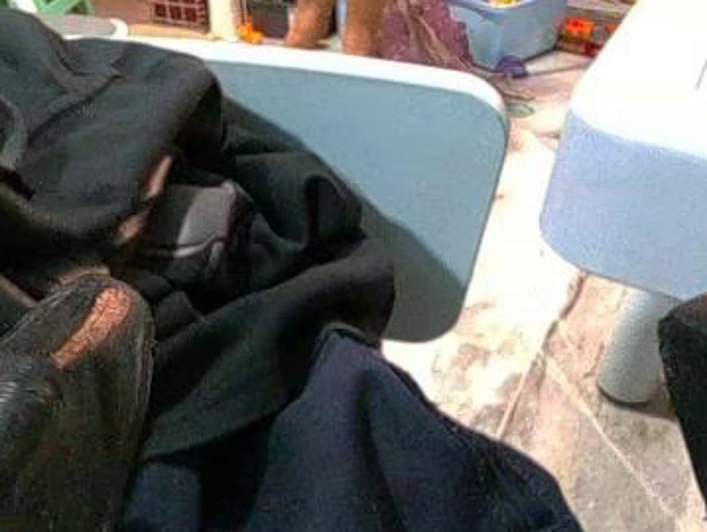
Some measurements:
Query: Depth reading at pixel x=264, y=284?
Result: 34.0 cm
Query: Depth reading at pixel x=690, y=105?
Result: 19.4 cm
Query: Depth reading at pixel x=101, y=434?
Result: 8.3 cm
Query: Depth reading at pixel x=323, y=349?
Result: 28.3 cm
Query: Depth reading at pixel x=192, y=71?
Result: 36.1 cm
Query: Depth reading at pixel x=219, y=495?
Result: 25.3 cm
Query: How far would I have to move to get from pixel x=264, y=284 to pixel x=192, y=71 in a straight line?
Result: 10.4 cm
